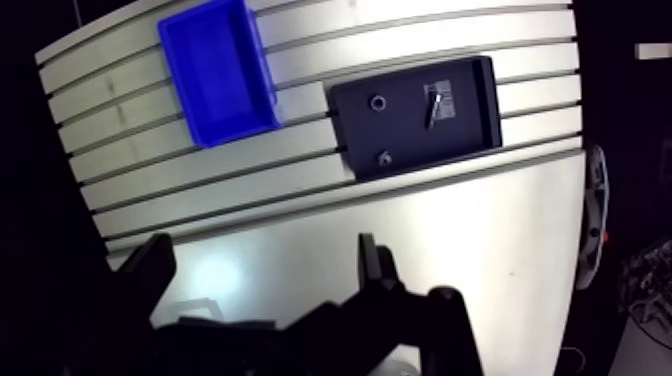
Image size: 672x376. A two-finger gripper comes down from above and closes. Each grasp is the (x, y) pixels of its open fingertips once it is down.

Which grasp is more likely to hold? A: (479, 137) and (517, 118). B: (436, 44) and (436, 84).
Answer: B

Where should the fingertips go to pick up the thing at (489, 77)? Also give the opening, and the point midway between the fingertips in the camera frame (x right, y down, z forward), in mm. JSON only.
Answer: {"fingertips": [[427, 152], [431, 173]], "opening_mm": 31, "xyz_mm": [133, -48, 511]}

